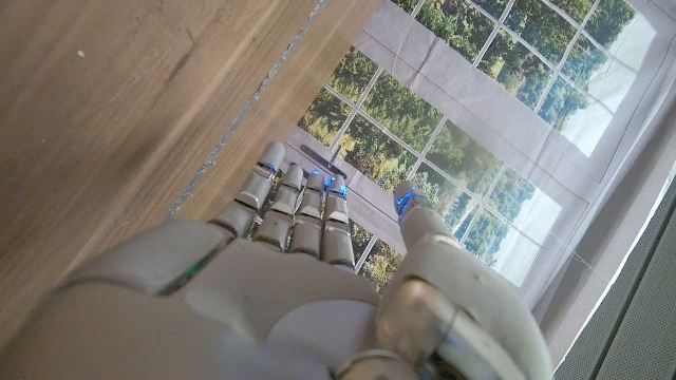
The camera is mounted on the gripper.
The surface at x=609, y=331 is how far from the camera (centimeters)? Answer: Approximately 100.9 centimeters
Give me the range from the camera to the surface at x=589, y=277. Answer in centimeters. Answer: Approximately 59.5 centimeters
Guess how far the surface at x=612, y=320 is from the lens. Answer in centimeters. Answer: Approximately 102.5 centimeters
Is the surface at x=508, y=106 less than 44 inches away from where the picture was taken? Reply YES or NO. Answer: YES
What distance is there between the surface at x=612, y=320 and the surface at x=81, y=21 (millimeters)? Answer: Approximately 1672 millimeters
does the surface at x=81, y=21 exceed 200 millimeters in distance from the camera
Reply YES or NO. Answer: NO
